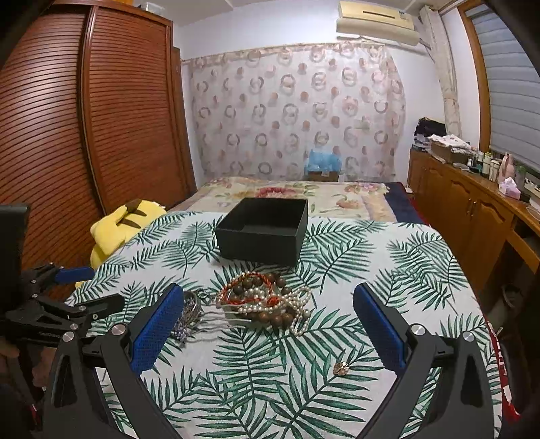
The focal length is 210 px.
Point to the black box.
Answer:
(267,230)

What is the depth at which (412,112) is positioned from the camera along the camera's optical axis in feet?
5.05

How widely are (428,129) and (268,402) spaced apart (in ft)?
7.49

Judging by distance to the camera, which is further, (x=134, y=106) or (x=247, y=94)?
(x=247, y=94)

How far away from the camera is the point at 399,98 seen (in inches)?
59.24

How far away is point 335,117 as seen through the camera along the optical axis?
5.972ft

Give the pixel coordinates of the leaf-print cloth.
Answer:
(371,263)

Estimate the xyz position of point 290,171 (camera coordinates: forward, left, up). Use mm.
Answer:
(2190, -237, 613)

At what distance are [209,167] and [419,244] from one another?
2.38 metres

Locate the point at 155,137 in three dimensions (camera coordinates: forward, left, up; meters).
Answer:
(1.058, 0.699, 0.559)

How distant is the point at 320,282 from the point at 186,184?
1.42m

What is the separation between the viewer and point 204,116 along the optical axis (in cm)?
204.0

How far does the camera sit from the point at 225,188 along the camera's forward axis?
4.683ft

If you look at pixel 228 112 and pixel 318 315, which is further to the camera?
pixel 228 112

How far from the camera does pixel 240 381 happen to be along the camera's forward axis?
164mm

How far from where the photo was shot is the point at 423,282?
9.37 inches

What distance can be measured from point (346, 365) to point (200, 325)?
17.4 cm

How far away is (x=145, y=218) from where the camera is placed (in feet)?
2.36

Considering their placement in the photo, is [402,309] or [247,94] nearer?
[402,309]
